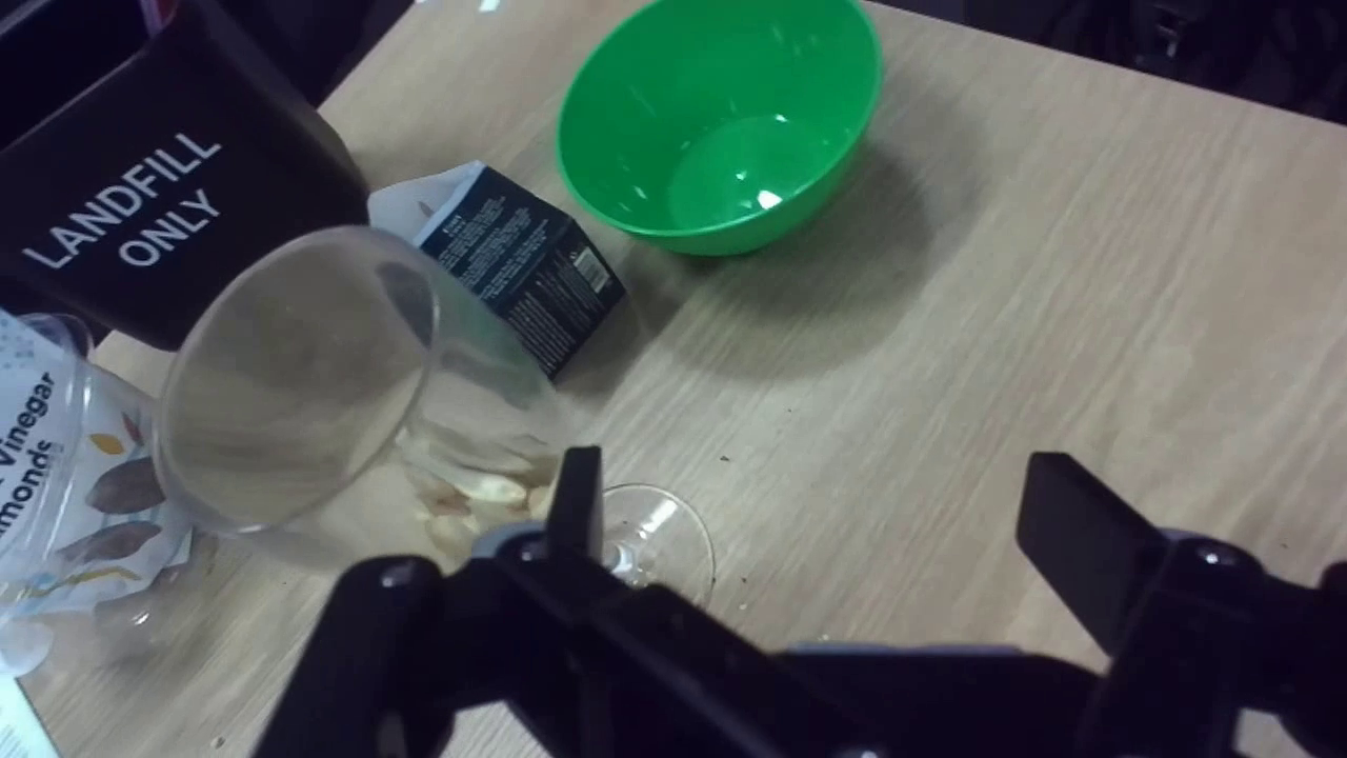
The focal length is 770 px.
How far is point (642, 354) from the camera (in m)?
0.394
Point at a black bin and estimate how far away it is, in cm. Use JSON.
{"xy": [159, 200], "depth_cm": 40.5}
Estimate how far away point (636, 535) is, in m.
0.356
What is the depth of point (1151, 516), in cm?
28.0
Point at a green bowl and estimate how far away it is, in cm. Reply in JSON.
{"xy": [726, 138], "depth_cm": 42.5}
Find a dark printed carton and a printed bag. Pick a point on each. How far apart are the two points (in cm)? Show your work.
Dark printed carton: at (526, 275), depth ≈ 35.6 cm
Printed bag: at (117, 485), depth ≈ 39.5 cm
Offset across the image ≈ 23.9 cm
Depth offset = 39.5 - 35.6 = 3.9 cm
Total distance = √(offset across the image² + depth offset²) = √(23.9² + 3.9²) = 24.2 cm
